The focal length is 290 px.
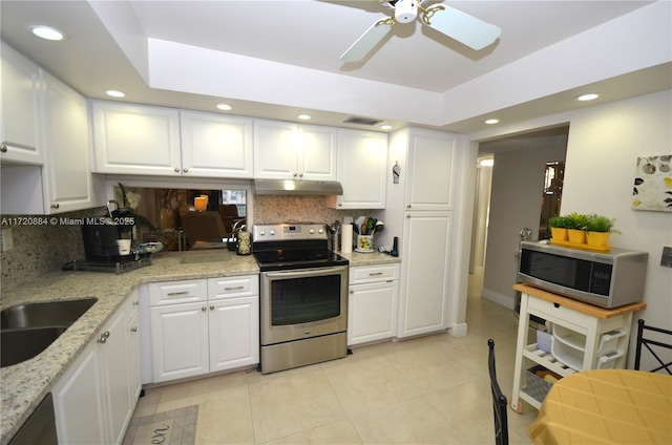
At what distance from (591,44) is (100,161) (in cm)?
321

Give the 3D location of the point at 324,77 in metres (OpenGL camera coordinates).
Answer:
(-0.08, 1.12, -2.25)

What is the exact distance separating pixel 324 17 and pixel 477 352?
3.06 m

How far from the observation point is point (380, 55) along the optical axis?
1.94 m

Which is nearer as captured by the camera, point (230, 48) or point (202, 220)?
point (230, 48)

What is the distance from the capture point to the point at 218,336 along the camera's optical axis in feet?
7.45

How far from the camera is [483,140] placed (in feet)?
9.43

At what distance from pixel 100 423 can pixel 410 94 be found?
9.58 feet

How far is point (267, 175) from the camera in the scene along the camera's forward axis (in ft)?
8.46

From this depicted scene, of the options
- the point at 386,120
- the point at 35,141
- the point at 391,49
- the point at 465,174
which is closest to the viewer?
the point at 35,141

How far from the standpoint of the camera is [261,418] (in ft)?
6.46

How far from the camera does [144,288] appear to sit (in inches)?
80.6

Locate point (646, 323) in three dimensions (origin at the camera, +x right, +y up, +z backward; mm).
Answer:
(1853, -605, -1745)

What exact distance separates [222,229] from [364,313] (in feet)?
5.31

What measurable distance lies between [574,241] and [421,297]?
4.77 ft

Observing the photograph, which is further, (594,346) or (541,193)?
(541,193)

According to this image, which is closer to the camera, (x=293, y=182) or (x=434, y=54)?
(x=434, y=54)

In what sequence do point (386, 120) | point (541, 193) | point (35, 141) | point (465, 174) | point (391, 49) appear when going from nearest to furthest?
point (35, 141)
point (391, 49)
point (386, 120)
point (465, 174)
point (541, 193)

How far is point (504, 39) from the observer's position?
173cm

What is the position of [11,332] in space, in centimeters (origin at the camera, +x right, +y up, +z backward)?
(-142, -48, -128)

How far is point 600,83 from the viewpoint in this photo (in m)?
1.62

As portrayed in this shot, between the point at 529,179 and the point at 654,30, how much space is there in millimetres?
2546

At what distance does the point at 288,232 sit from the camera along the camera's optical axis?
2807 mm
